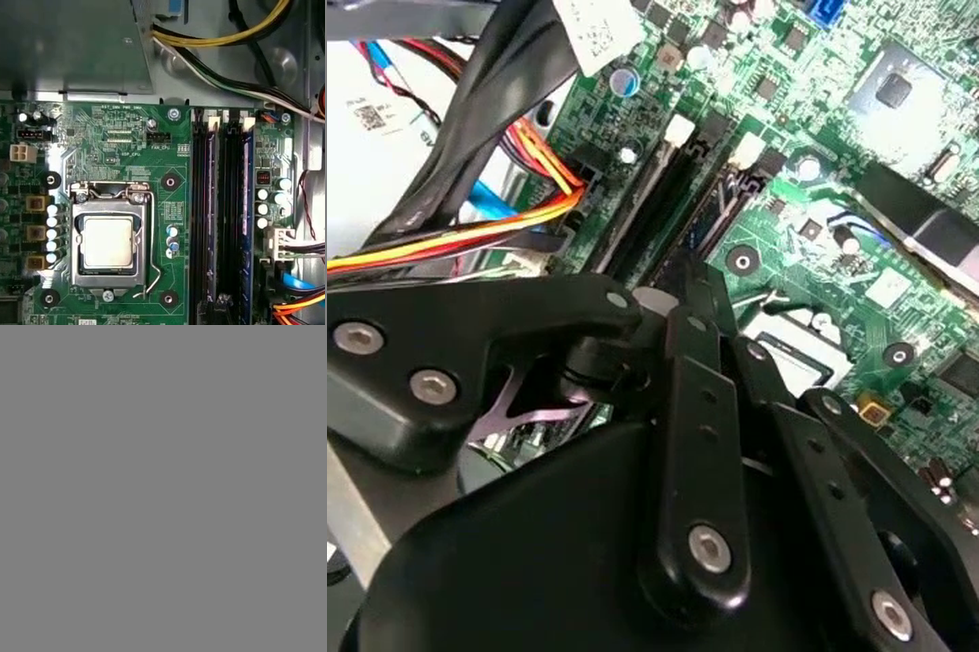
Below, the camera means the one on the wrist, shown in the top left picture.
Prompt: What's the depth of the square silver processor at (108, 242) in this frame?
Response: 19.2 cm

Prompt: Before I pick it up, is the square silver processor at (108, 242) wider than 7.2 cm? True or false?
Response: False

